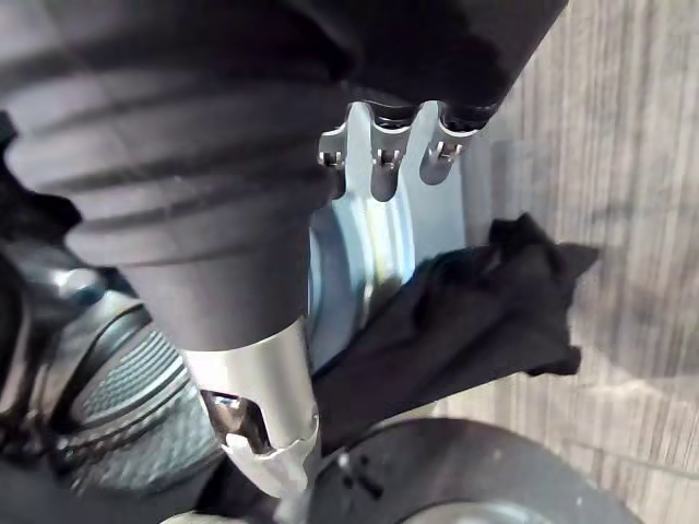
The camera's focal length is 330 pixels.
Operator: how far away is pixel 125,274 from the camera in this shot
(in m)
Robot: Maybe 0.051 m.
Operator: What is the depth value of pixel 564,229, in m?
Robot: Pixel 564,229 sits about 0.454 m away.
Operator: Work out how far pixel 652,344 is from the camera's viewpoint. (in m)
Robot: Close to 0.438 m.
